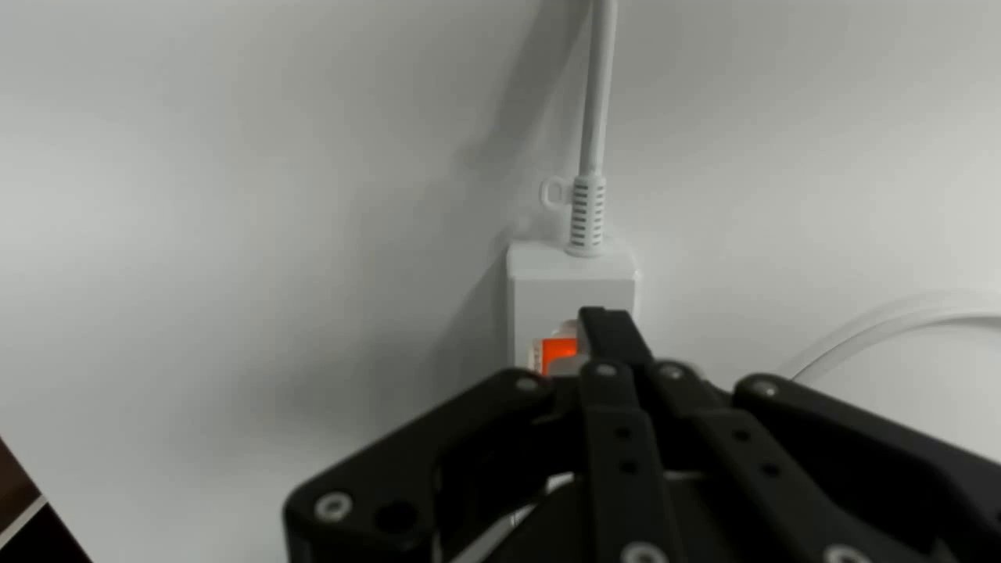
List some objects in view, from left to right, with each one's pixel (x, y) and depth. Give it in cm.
white power strip: [547, 286]; 20.6 cm
white cable: [588, 193]; 20.9 cm
white cable: [882, 324]; 25.3 cm

